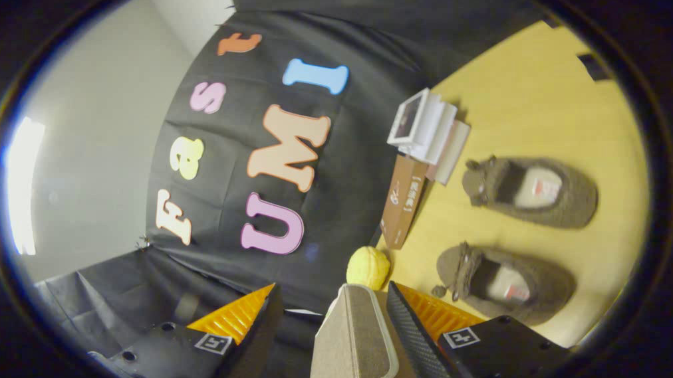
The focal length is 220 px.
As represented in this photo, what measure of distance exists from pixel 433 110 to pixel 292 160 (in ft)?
2.079

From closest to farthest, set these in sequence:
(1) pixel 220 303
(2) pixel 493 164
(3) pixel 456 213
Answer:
(2) pixel 493 164
(3) pixel 456 213
(1) pixel 220 303

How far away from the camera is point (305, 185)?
92.9 cm

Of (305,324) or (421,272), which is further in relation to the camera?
(305,324)

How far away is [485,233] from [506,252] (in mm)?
65

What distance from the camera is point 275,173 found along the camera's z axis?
0.929 meters

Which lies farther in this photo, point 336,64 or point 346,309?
point 336,64

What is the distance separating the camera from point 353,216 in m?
0.939

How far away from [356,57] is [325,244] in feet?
3.226

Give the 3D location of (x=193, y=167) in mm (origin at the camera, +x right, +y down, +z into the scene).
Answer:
(-730, -137, 939)

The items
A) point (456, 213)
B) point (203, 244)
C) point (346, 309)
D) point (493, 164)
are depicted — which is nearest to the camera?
point (493, 164)

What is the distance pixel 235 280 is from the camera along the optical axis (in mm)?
964

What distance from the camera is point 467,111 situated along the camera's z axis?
45.3 centimetres

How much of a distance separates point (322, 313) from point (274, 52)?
1.571 meters

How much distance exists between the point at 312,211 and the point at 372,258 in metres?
0.452

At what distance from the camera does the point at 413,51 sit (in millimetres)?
783

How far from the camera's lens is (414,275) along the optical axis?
438 millimetres

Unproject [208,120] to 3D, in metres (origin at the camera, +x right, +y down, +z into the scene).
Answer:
(-0.640, -0.407, 0.913)

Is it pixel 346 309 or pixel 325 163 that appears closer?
pixel 346 309

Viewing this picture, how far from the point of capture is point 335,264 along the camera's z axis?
964 mm

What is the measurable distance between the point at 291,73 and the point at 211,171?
0.654 meters

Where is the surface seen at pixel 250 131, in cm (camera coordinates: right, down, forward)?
(-39.1, -30.8, 91.3)

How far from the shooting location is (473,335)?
5.5cm
